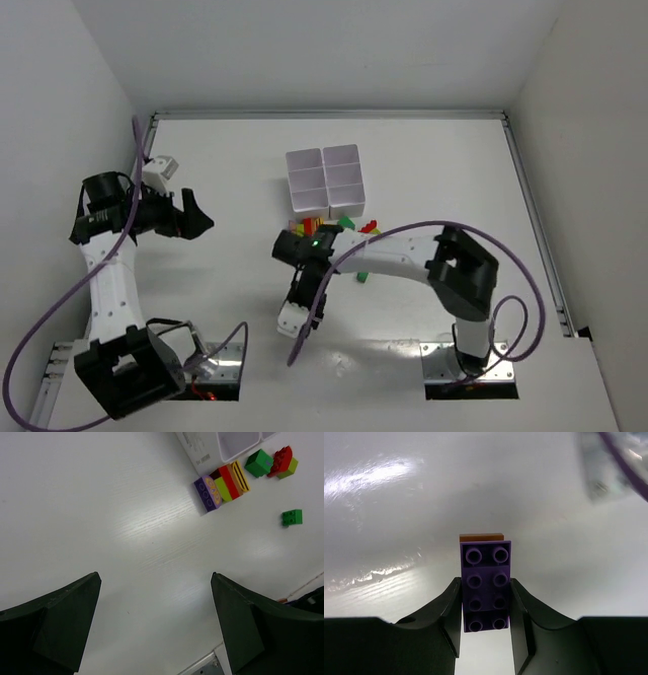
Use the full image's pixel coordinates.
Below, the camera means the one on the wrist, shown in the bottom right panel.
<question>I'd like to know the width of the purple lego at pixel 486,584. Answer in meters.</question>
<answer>Something like 0.03 m.</answer>
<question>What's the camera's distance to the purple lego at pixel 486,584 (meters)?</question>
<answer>0.12 m or so.</answer>
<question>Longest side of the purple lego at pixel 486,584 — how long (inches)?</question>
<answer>2 in, roughly.</answer>
